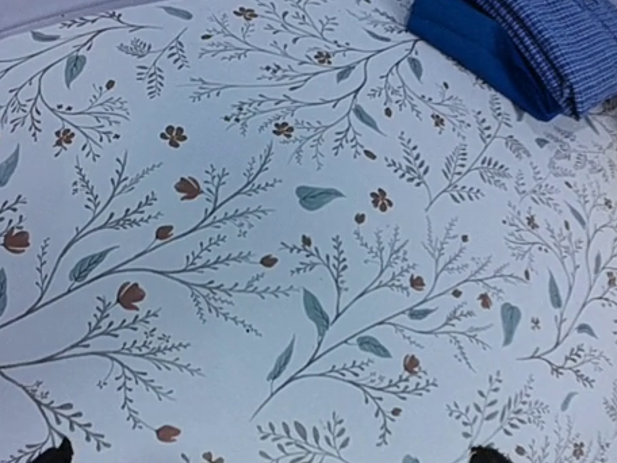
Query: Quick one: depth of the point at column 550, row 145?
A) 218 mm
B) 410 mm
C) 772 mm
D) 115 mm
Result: B
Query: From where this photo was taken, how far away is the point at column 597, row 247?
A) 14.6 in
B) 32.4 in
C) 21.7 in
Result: A
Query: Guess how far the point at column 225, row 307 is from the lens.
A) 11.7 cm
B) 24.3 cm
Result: B
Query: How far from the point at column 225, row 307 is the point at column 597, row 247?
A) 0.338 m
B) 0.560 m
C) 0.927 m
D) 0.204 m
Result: A
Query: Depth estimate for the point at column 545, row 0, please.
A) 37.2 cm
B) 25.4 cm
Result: A
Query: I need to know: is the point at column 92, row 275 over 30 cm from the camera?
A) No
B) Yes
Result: A
